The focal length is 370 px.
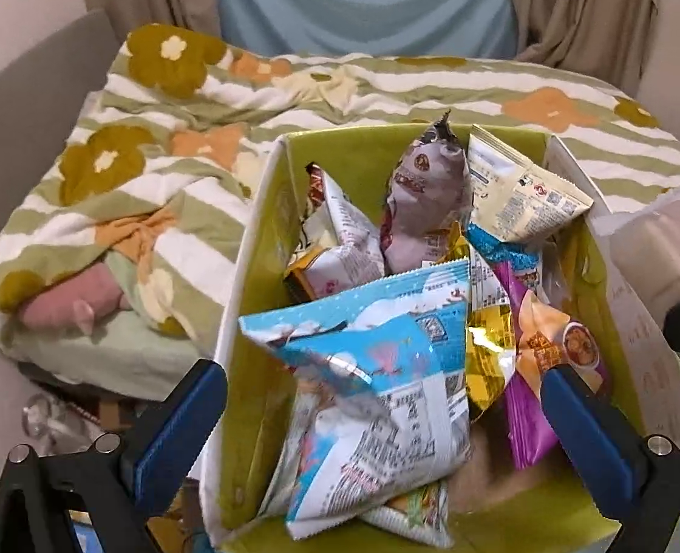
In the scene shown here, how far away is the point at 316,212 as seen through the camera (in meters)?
0.273

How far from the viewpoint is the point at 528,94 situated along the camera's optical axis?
0.873m

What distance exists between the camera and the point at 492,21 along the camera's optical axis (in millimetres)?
1158

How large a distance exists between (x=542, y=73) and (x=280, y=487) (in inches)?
50.23

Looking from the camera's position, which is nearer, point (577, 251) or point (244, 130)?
point (577, 251)

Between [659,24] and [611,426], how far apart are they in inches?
64.67

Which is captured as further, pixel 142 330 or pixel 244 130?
pixel 244 130

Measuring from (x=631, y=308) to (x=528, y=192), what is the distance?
0.399 ft

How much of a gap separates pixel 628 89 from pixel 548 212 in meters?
1.450

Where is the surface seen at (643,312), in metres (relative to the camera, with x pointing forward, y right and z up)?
(0.181, 0.191, -0.026)

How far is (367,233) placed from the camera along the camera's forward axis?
10.31 inches

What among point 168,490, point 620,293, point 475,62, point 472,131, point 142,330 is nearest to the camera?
point 168,490

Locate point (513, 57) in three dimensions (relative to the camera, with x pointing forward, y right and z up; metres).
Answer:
(1.264, 0.712, 0.929)

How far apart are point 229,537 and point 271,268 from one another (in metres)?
0.173

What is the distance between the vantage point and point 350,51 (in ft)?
4.353

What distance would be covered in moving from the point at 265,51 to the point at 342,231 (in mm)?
1417

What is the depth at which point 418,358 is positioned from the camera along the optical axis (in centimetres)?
15.6

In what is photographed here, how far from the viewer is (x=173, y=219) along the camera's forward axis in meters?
0.657

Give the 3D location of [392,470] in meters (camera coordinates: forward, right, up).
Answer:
(0.154, 0.022, -0.089)

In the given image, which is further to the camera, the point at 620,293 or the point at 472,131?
the point at 472,131

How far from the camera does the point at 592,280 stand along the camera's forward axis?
0.785 feet

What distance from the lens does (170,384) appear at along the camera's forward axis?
65.5cm

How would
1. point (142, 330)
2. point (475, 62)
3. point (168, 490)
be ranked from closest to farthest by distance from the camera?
point (168, 490) → point (142, 330) → point (475, 62)
